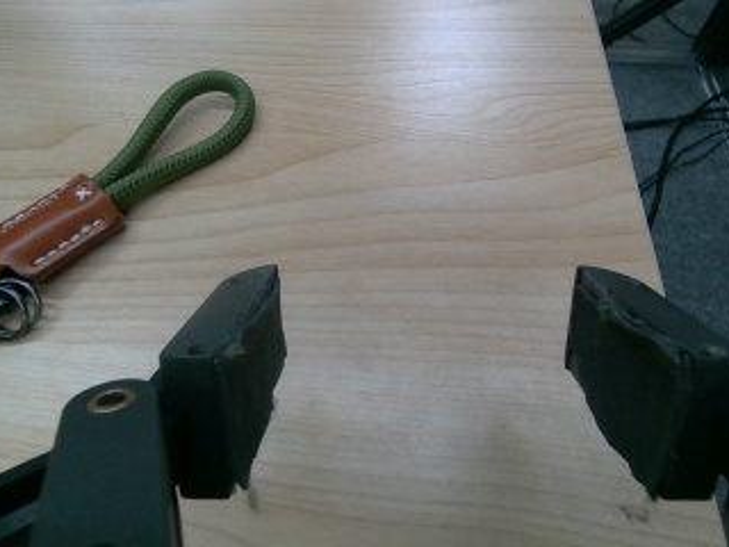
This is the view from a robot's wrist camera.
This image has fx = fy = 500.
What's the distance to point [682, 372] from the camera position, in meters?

around 0.064 meters

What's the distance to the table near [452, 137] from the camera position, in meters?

around 0.178 meters

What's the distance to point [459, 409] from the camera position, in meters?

around 0.127 meters

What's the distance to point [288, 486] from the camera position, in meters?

around 0.119 meters

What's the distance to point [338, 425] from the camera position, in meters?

around 0.126 meters

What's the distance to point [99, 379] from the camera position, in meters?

around 0.135 meters

